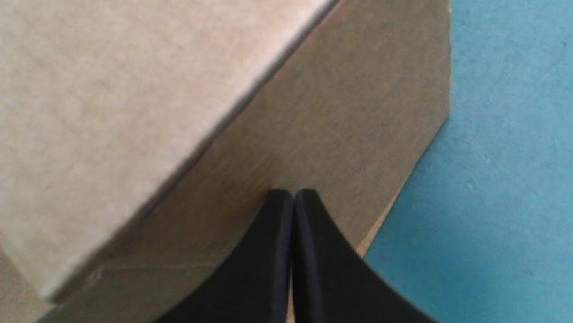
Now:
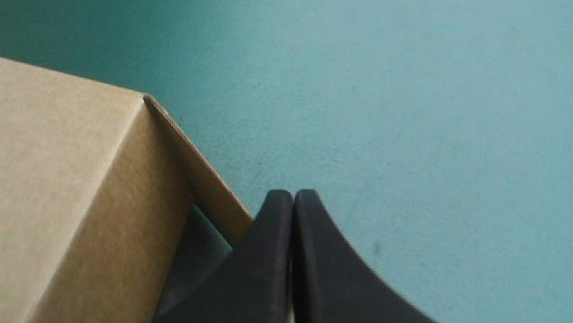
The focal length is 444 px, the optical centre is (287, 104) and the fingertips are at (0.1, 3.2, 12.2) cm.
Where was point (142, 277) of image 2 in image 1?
[366, 165]
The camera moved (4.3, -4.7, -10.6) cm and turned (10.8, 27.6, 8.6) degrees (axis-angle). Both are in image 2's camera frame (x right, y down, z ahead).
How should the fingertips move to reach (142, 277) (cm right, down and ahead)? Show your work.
In image 1: (366, 165)
Lens distortion: small
With the camera's turn undone = (366, 165) rotated by (-10.8, -27.6, -8.6) degrees = (162, 261)
Parallax in x = 162 - 142 = 20 px
Pixels from centre = 162 - 287 = -125 px
Depth = (focal length × move right - pixels from centre × move ahead) / parallax = (444 × 4.3 - (-125) × (-10.6)) / 20 = (1909.2 - 1325) / 20 = 584.2 / 20 = 29.2 cm
Right of the camera ≈ -9.4 cm
Down from the camera ≈ 11.3 cm
Offset = (right, down, depth) - fingertips = (-9.4, 11.3, 29.2) - (0.1, 3.2, 12.2) = (-9.5, 8.1, 17.0) cm
Is that point where the fingertips would close? no
